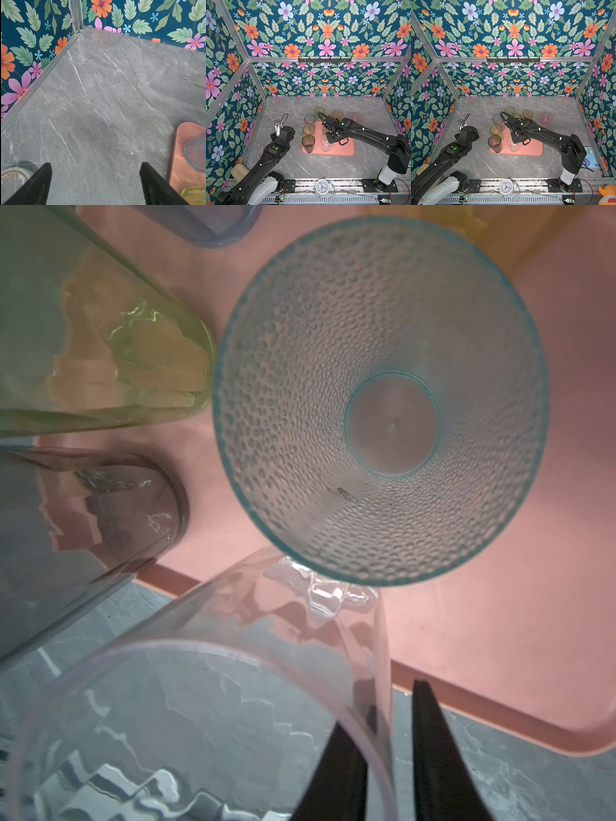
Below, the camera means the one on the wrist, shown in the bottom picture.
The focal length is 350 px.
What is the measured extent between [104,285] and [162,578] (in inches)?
6.12

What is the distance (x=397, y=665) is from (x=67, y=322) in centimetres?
21.4

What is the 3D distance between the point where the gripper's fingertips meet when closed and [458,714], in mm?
161

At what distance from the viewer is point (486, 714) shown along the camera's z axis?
0.670 ft

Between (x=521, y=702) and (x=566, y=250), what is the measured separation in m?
0.24

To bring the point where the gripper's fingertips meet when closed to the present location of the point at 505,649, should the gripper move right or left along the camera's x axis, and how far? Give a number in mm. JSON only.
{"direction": "right", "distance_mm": 101}

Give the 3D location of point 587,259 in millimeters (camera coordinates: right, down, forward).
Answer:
(139, -121, 144)

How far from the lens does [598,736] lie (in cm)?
18.9

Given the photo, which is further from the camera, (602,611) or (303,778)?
(602,611)

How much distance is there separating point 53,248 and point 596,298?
0.720ft

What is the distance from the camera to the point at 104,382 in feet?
0.46

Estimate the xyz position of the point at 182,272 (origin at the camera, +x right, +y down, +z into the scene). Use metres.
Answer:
(-0.063, -0.118, 0.198)

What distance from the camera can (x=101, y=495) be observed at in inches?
6.92

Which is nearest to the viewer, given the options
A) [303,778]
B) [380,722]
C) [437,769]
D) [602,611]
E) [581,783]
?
[437,769]

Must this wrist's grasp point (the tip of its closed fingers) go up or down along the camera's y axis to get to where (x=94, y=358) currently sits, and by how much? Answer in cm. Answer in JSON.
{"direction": "up", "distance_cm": 9.6}

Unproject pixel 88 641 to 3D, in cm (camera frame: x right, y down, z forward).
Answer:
(-13.7, 7.8, 26.7)

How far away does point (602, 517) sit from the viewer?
165 mm

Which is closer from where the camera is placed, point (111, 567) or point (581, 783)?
point (111, 567)

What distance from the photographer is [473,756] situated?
0.22m

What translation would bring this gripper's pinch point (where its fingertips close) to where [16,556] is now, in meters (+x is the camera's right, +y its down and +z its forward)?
(-0.112, -0.035, 0.044)

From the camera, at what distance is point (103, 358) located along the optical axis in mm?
135

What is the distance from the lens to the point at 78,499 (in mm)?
164

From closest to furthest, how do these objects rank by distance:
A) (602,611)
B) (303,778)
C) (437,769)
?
(437,769), (303,778), (602,611)

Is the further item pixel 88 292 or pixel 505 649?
pixel 505 649

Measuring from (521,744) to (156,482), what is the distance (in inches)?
10.69

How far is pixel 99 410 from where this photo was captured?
14.5 cm

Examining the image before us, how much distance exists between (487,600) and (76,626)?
0.866 ft
